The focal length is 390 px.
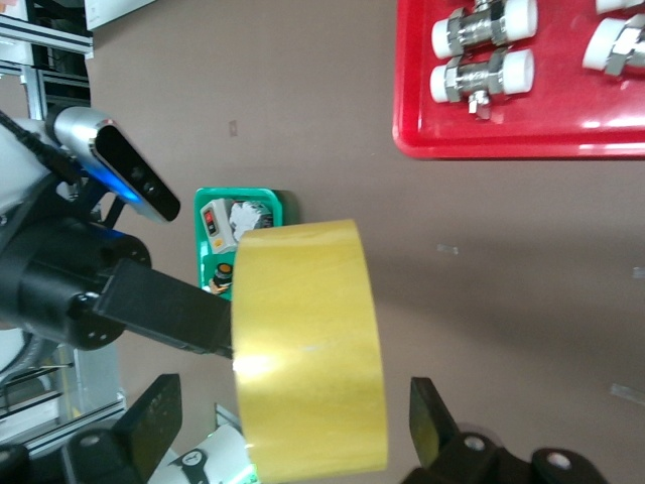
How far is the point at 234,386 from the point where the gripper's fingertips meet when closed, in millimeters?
790

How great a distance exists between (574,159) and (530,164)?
43 mm

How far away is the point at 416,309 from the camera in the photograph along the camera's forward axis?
55.5 cm

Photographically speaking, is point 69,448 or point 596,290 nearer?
point 69,448

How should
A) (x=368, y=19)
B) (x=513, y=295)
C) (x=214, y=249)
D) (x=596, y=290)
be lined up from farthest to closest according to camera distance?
(x=214, y=249) → (x=368, y=19) → (x=513, y=295) → (x=596, y=290)

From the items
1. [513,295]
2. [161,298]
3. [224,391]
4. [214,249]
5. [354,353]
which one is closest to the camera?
[354,353]

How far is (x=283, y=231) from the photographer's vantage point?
17.3 cm

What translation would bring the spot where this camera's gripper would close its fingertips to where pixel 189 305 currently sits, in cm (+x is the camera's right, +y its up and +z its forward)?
(-6.6, 2.5, 5.6)

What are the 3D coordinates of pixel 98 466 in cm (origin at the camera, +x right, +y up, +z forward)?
(-5.6, -5.5, 9.6)

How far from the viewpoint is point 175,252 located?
967mm

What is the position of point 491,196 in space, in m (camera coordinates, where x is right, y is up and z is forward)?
(0.200, 0.057, 0.468)

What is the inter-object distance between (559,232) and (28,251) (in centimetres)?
47.4

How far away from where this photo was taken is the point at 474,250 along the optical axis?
1.612 feet

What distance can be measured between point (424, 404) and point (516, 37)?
1.348ft

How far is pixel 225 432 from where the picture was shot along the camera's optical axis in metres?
0.882

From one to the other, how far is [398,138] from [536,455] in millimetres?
451

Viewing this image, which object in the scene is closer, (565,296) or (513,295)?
(565,296)

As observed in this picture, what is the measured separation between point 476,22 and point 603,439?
0.473 m

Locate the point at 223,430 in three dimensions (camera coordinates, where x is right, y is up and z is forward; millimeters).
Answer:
(-234, -429, 892)

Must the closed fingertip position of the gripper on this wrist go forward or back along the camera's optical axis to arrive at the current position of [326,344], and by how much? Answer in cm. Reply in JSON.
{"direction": "back", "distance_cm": 3.0}

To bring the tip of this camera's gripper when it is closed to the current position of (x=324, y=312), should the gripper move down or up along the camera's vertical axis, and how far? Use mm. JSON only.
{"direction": "up", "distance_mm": 36}

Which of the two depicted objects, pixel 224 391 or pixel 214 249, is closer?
pixel 214 249

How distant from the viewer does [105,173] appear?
0.243 m

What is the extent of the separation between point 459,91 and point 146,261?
0.367 m

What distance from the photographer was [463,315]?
512 millimetres

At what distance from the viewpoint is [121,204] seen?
28.3 cm

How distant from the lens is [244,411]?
5.27 inches
